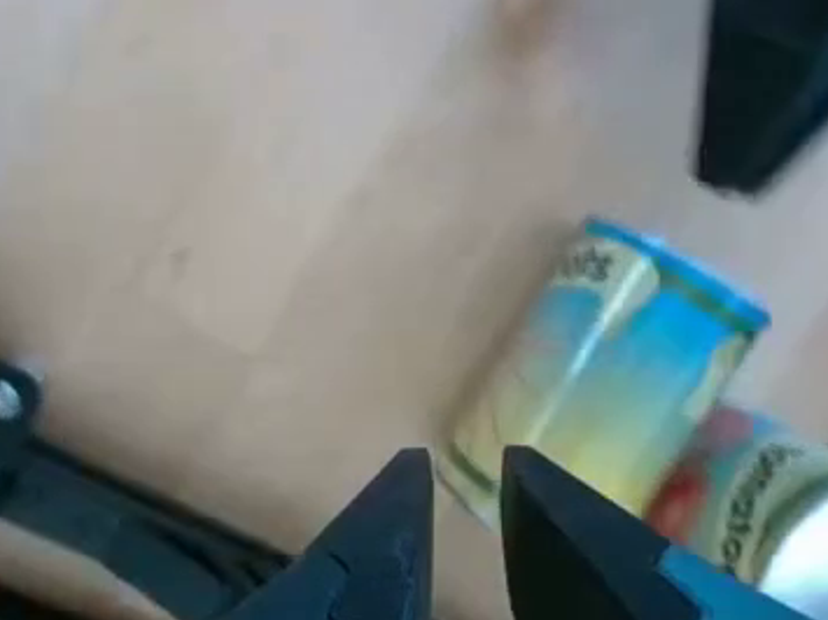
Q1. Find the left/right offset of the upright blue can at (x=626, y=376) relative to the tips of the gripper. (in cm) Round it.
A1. 6 to the right

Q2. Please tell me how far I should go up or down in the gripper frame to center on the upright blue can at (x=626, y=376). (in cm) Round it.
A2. 3 down

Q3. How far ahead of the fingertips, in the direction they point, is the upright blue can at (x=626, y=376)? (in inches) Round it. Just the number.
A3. 4

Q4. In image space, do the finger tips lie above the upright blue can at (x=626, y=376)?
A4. no

